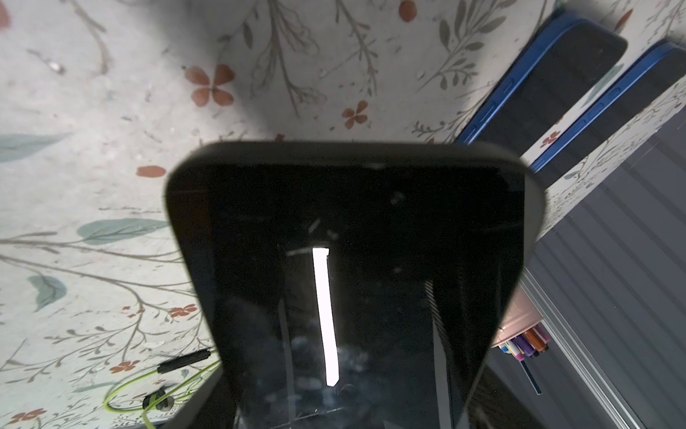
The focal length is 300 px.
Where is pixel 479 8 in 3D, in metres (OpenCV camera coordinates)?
(0.049, -0.069, 0.104)

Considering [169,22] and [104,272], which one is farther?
[104,272]

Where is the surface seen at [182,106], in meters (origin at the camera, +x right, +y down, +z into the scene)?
(-0.047, -0.030, 0.087)

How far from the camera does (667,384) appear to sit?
1.804ft

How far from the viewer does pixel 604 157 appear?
34.9cm

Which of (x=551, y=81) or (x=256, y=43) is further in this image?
(x=551, y=81)

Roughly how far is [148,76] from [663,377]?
2.821 ft

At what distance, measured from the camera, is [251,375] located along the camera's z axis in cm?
8.2

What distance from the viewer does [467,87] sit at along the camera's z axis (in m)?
0.137

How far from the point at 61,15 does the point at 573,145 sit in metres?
0.305

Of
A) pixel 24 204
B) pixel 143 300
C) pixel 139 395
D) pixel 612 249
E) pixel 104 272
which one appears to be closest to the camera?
pixel 24 204

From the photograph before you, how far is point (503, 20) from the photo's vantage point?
0.372 ft

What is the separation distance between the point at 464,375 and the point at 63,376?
0.231 m

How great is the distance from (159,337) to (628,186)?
64.8 centimetres

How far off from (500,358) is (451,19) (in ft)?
2.746

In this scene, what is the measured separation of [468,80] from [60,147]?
0.149 meters

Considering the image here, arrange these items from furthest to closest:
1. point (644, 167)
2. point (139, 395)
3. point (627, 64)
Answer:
point (644, 167), point (139, 395), point (627, 64)

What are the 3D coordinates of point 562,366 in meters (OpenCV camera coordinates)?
(0.537, 0.345, 0.730)

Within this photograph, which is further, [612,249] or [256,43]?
[612,249]

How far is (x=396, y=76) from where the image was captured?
0.370ft

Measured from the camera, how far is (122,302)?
0.151 meters

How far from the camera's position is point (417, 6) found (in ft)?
0.307

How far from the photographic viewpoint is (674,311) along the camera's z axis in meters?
0.482
